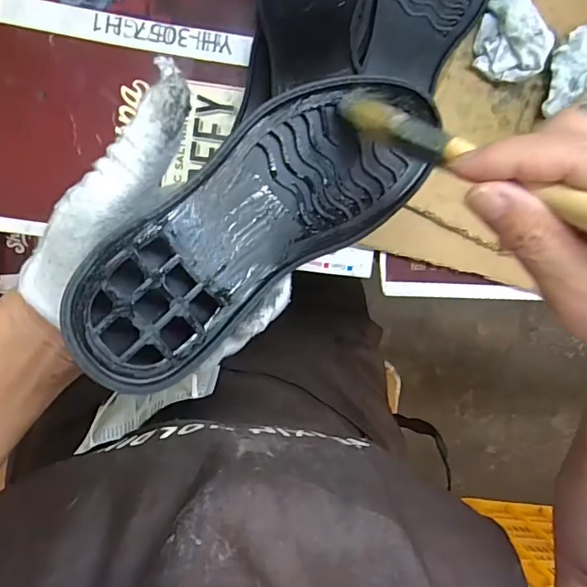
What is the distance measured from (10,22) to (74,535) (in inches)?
13.73

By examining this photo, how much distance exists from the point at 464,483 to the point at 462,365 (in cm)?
32.6

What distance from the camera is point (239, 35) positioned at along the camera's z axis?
0.36 meters

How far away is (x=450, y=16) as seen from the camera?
1.182ft

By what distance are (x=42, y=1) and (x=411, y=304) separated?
1.05m

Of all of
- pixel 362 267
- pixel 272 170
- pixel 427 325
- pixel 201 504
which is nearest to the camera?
pixel 201 504

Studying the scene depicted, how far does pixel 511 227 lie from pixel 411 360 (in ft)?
3.72

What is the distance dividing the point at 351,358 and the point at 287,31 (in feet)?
0.91

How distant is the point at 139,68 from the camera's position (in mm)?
356

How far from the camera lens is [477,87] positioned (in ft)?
1.24

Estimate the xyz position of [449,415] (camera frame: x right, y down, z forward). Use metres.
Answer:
(0.418, 0.327, 1.307)

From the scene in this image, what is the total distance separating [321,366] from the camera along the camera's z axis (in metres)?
0.40

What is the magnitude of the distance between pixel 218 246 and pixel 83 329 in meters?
0.06

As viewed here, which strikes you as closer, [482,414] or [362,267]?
[362,267]

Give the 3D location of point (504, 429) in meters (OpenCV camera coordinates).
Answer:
(0.533, 0.343, 1.235)

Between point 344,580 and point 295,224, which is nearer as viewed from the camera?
point 344,580

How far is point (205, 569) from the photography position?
0.465ft

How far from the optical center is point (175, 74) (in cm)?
18.3

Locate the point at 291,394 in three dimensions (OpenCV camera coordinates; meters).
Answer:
(-0.002, 0.073, 0.353)

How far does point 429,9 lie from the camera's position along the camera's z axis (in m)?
0.35

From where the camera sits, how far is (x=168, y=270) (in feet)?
0.62

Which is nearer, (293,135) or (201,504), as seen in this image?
(201,504)

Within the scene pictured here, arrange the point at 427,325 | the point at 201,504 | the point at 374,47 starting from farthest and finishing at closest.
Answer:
1. the point at 427,325
2. the point at 374,47
3. the point at 201,504
